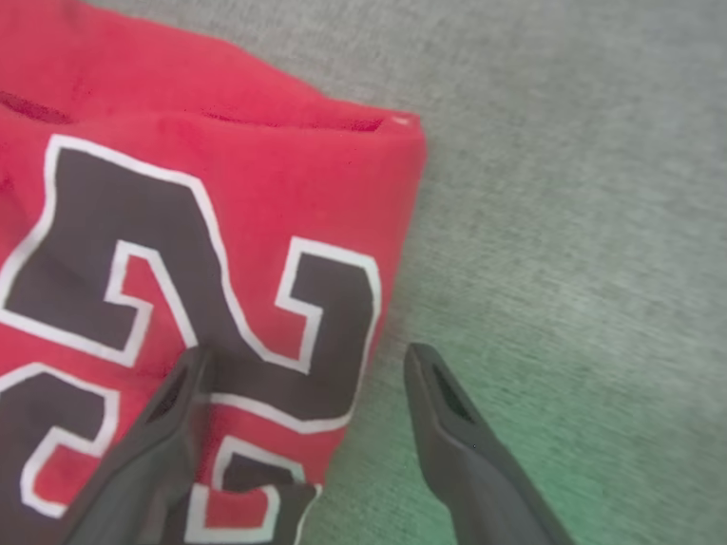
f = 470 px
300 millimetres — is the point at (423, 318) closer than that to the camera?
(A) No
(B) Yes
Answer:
B
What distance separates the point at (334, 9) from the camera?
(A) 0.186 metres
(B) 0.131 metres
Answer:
B
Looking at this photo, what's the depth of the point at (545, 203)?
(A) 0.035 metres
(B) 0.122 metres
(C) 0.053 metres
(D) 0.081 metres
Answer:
B
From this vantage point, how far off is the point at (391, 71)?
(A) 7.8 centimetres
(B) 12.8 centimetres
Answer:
B
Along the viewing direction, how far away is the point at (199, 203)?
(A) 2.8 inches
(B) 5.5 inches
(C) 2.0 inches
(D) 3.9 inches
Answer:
D
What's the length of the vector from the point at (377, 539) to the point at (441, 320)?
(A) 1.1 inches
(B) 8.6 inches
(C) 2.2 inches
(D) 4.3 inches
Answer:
C
